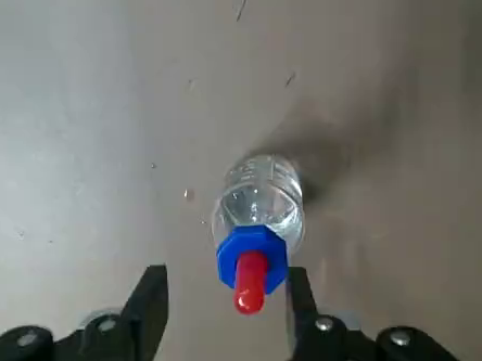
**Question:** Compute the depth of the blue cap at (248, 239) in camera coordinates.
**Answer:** 0.203 m.

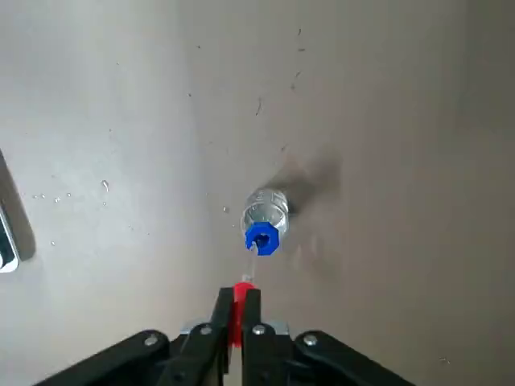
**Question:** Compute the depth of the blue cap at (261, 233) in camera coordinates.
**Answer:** 0.319 m.

